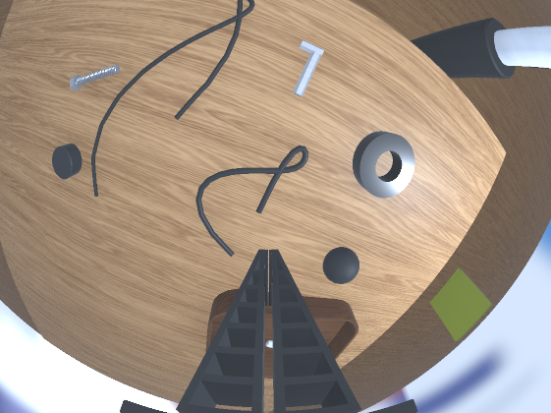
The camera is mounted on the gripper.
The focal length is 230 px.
Query: Of the bolt near (94, 76) and the cylinder near (67, 160), which has the smaller depth?
Result: The bolt
Query: How far is the cylinder near (67, 160) from point (134, 182)?
Result: 9.1 cm
Query: Find the depth of the hex key near (307, 67).
Result: 17.1 cm
Query: How far apart are the bolt near (94, 76) and the ball near (341, 265) in real space, point to point?
Result: 32.7 cm
Query: I'd like the distance from the camera to point (408, 312).
Result: 179.1 cm
Query: What distance is the ball near (341, 265) from the camera at?
Result: 22.5 cm
Query: how much behind point (335, 7) is point (499, 231)
Result: 136.3 cm
